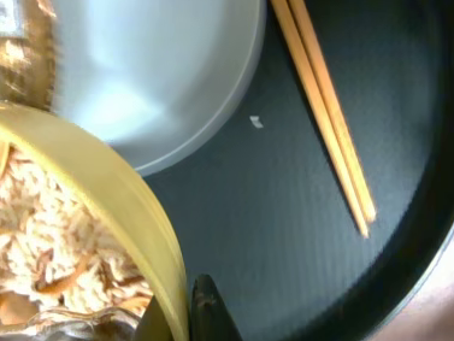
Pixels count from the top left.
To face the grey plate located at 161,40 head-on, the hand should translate 1.6 cm left and 3.4 cm up.
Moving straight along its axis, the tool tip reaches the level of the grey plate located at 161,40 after 16.0 cm.
